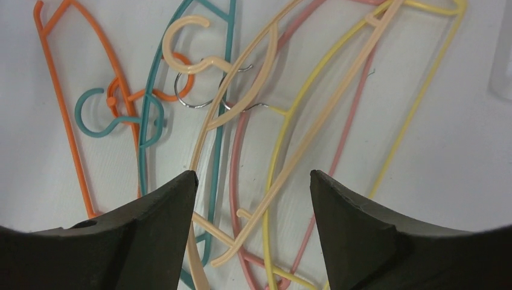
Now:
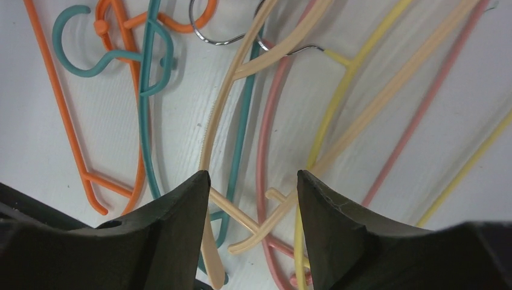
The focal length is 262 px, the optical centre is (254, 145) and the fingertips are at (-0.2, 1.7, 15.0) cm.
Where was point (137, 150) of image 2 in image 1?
[136, 191]
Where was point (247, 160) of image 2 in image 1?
[222, 191]
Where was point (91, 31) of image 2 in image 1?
[103, 105]
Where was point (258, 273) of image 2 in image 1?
[238, 287]
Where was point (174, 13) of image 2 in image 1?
[164, 89]
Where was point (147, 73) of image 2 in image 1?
[145, 131]
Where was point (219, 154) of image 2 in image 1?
[201, 188]
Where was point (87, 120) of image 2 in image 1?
[96, 171]
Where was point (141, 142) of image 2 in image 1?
[140, 183]
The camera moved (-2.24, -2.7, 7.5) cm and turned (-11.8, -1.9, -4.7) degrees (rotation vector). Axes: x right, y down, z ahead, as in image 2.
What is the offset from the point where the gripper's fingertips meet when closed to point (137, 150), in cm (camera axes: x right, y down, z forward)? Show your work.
Match in image 1: (136, 191)
Lens distortion: small
Without the rotation = (136, 191) rotated by (11.8, 1.9, 4.7) degrees = (146, 127)
Parallax in y = 127 − 150 = -23 px
Pixels from centre = 127 − 145 = -18 px
Depth = (focal length × move down − pixels from centre × move ahead) / parallax = (262 × (-2.7) − (-18) × 7.5) / (-23) = (-707.4 − (-135)) / (-23) = -572.4 / (-23) = 24.9 cm
Right of the camera = (x − centre x) × depth / focal length = (137 − 254) × 24.9 / 262 = -11.1 cm
Down from the camera = (y − centre y) × depth / focal length = (150 − 145) × 24.9 / 262 = 0.5 cm
Offset = (right, down, depth) − fingertips = (-11.1, 0.5, 24.9) − (-0.2, 1.7, 15.0) = (-10.9, -1.2, 9.9) cm
Between the fingers? no
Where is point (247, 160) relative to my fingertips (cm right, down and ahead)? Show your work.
Match in image 1: (222, 191)
Lens distortion: small
Without the rotation = (222, 191) rotated by (11.8, 1.9, 4.7) degrees = (230, 134)
Parallax in y = 134 − 160 = -26 px
Pixels from centre = 134 − 145 = -11 px
Depth = (focal length × move down − pixels from centre × move ahead) / parallax = (262 × (-2.7) − (-11) × 7.5) / (-26) = (-707.4 − (-82.5)) / (-26) = -624.9 / (-26) = 24.0 cm
Right of the camera = (x − centre x) × depth / focal length = (247 − 254) × 24.0 / 262 = -0.6 cm
Down from the camera = (y − centre y) × depth / focal length = (160 − 145) × 24.0 / 262 = 1.4 cm
Offset = (right, down, depth) − fingertips = (-0.6, 1.4, 24.0) − (-0.2, 1.7, 15.0) = (-0.4, -0.3, 9.0) cm
Between the fingers? no
